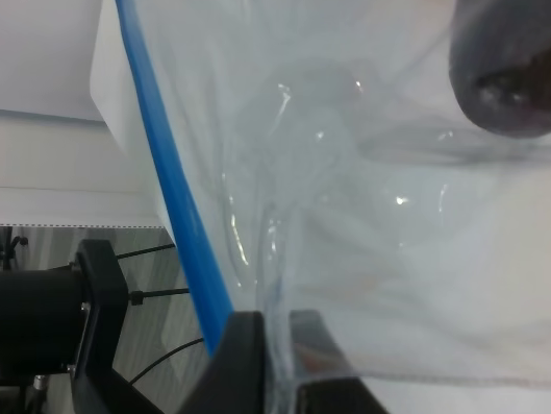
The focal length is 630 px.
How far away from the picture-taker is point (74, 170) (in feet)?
5.004

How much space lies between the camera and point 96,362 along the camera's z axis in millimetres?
569

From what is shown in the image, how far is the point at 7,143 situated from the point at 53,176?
0.442 feet

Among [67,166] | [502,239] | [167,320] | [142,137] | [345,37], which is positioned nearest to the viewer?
[502,239]

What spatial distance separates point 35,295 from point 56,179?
1037mm

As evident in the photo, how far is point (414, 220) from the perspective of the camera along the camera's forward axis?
12.08 inches

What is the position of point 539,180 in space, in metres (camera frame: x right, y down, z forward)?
(0.107, -0.011, 0.263)

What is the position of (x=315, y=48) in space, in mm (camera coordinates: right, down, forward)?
(23, -94, 372)

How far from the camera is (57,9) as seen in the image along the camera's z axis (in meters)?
0.797

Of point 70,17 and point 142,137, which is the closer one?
point 142,137

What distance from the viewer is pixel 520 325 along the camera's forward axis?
0.264m

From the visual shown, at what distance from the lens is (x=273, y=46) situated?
395 mm

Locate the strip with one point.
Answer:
(170,172)

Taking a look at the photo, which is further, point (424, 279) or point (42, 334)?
point (42, 334)

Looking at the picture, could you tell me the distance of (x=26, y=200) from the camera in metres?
1.490

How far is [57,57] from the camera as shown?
2.767 ft

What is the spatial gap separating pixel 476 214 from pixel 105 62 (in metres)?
0.621
